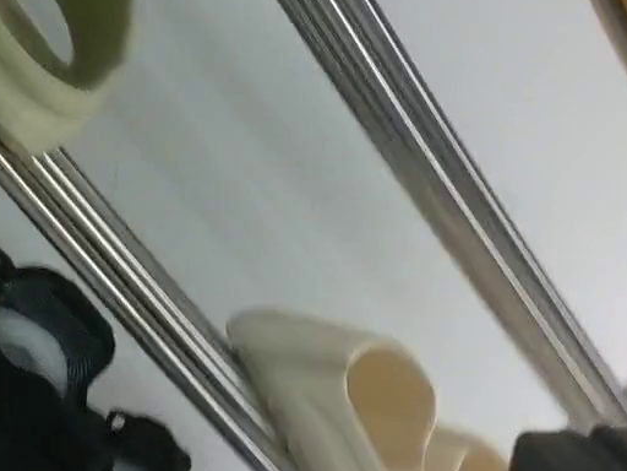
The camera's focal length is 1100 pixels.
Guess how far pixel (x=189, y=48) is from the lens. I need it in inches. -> Approximately 29.4 inches
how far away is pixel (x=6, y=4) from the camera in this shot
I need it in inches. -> Approximately 14.7 inches
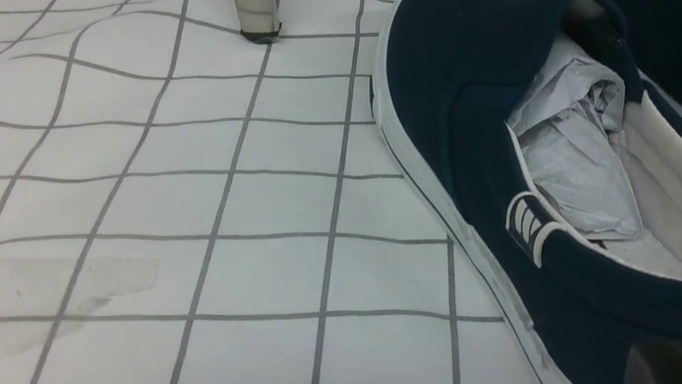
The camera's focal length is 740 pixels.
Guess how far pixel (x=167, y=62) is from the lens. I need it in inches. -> Approximately 15.7 inches
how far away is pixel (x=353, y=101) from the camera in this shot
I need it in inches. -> Approximately 14.3 inches
